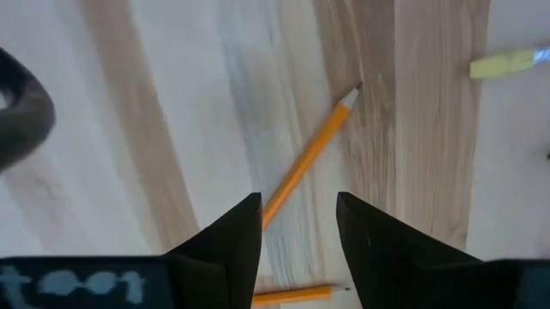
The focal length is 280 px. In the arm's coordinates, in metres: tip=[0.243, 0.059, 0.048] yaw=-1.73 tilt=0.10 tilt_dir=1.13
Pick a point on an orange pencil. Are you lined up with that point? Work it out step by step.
Orange pencil: pixel (325, 133)
Going straight down, the gripper lands at: (304, 159)
Error right in the picture ≈ 0.011 m
Error up in the picture ≈ 0.016 m
Picture right, in the arm's axes = (cos(yaw), sin(yaw)) = (cos(-1.73), sin(-1.73)) = (-0.159, -0.987)
Picture up, in the arm's axes = (-sin(yaw), cos(yaw)) = (0.987, -0.159)
Move = error right × picture right + error up × picture up = 0.011 × (-0.159, -0.987) + 0.016 × (0.987, -0.159) = (0.014, -0.013) m
Target = tip + move = (0.243, 0.059) + (0.014, -0.013) = (0.257, 0.046) m
Distance to move = √(0.014² + (-0.013)²) = 0.019 m
Lined up (within 0.02 m)? 0.019 < 0.02, so yes
